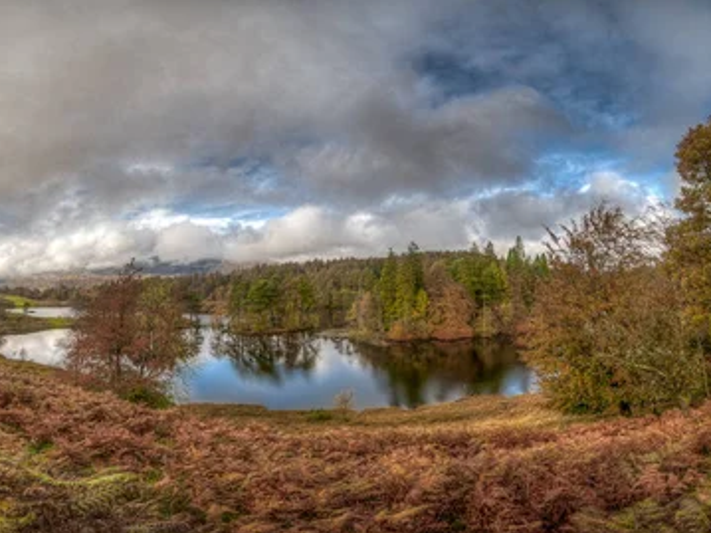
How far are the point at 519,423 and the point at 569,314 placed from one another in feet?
15.2

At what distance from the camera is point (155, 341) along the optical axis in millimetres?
25172

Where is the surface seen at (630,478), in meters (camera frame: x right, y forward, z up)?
(2.99, 5.46, -2.31)

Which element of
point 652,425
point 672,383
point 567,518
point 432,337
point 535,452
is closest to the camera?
point 567,518

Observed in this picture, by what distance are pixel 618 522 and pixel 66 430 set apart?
274 inches

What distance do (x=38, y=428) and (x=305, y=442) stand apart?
4.15m

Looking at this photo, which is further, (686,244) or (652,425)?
(686,244)

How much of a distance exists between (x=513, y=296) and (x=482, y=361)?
25892 mm

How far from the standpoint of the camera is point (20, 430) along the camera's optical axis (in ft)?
21.7

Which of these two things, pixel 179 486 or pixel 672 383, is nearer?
pixel 179 486

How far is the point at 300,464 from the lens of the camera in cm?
605

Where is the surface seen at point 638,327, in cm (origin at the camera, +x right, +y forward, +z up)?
(905, 1610, -198)

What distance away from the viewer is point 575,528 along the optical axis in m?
4.57

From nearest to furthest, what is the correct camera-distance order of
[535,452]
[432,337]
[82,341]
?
[535,452] < [82,341] < [432,337]

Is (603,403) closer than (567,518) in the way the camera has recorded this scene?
No

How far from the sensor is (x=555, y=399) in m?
19.2

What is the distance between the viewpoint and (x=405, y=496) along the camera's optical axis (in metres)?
5.02

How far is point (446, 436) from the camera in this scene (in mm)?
9407

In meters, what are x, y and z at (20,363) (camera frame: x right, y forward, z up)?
(-25.42, 36.56, -7.38)

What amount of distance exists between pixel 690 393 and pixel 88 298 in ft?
85.1

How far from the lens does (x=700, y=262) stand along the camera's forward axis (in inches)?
635

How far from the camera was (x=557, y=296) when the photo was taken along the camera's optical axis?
60.3 feet

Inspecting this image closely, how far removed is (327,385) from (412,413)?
61.3 feet
